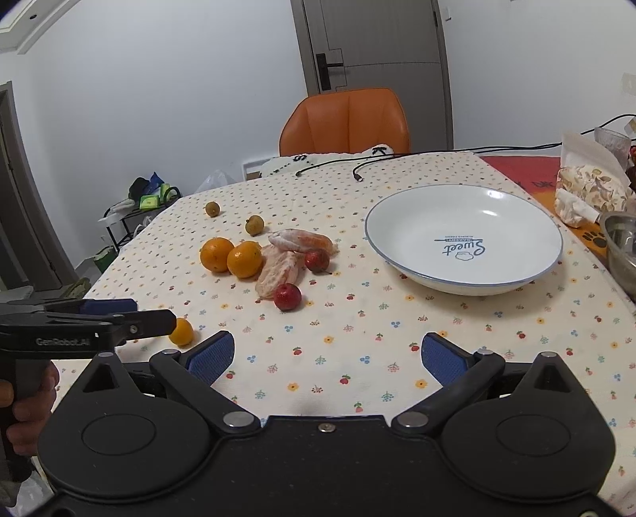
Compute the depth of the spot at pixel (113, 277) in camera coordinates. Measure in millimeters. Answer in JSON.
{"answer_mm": 388}
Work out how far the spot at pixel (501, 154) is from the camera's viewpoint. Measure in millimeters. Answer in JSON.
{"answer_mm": 602}
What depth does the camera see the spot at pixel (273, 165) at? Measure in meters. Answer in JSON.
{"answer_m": 1.018}
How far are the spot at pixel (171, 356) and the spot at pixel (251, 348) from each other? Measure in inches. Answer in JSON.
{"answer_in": 6.1}
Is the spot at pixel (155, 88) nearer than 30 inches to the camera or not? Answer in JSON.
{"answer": false}
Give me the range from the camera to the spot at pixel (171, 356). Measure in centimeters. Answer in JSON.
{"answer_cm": 8.8}
